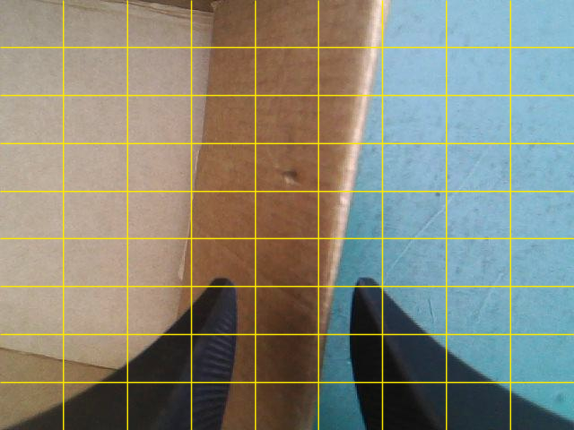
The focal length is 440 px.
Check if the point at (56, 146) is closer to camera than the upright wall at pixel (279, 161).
Nope.

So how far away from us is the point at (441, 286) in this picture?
Around 0.214m.

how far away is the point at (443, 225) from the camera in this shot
Around 0.212m.

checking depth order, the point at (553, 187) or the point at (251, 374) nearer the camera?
The point at (251, 374).

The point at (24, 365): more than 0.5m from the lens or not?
Nope.

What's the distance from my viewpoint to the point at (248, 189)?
Around 0.149m.

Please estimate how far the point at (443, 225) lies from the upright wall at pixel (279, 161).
Around 0.115m.

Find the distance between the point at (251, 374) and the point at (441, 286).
Around 0.116m.

